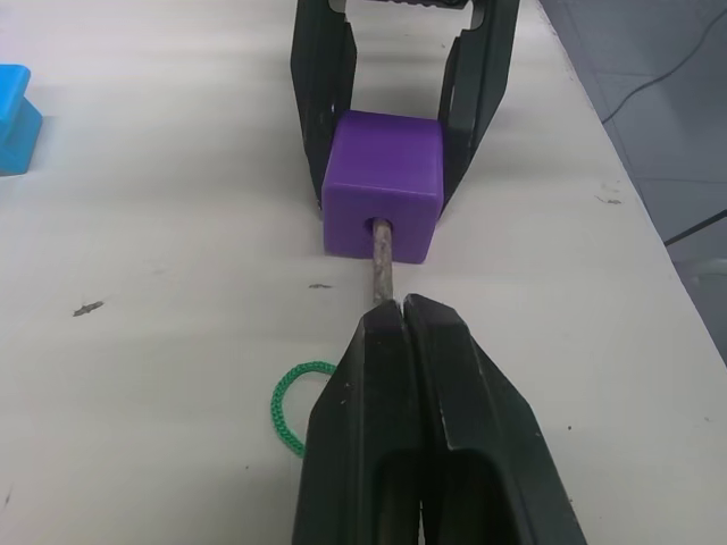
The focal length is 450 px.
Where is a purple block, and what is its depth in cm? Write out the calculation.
Position in the image: (384, 175)
Endpoints: (324, 180), (442, 194)
Size in pixels = sqrt((442 - 324)^2 + (194 - 180)^2) = 119 px
Physical size ≈ 2.9 cm
Depth = focal length * physical size / size in pixels = 450 * 2.9 / 119 = 11.0 cm
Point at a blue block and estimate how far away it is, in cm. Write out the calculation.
Position in the image: (21, 122)
Endpoints: (21, 66), (21, 173)
Size in pixels = 173 - 66 = 107 px
Physical size ≈ 3.4 cm
Depth = focal length * physical size / size in pixels = 450 * 3.4 / 107 = 14.3 cm
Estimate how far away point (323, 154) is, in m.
0.13
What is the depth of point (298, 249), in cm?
12.9
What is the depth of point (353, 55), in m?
0.13
